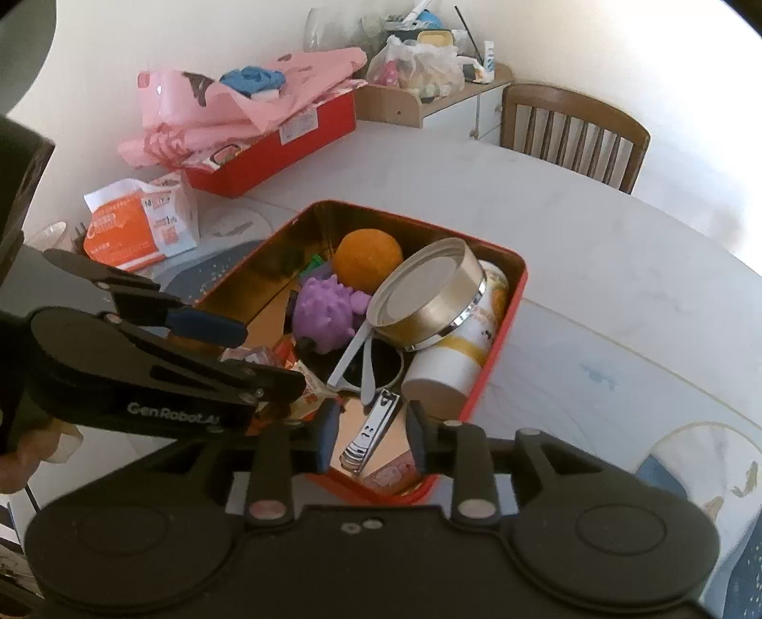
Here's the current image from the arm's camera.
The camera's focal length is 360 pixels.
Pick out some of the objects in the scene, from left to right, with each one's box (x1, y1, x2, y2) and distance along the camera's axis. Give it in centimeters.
1. orange tissue pack: [83, 171, 199, 271]; 31.3 cm
2. pink plastic bag: [118, 48, 367, 168]; 32.6 cm
3. red cardboard box: [185, 92, 356, 198]; 48.3 cm
4. purple spiky toy: [292, 275, 370, 354]; 22.1 cm
5. orange fruit: [332, 229, 403, 295]; 24.6 cm
6. silver nail clipper: [340, 389, 401, 475]; 20.0 cm
7. white plastic bag: [367, 35, 465, 101]; 57.0 cm
8. gold round lid: [367, 238, 486, 350]; 19.5 cm
9. white cylindrical container: [401, 261, 508, 419]; 18.2 cm
10. white cylindrical container: [483, 41, 495, 83]; 72.3 cm
11. brown wooden chair: [501, 84, 650, 194]; 71.7 cm

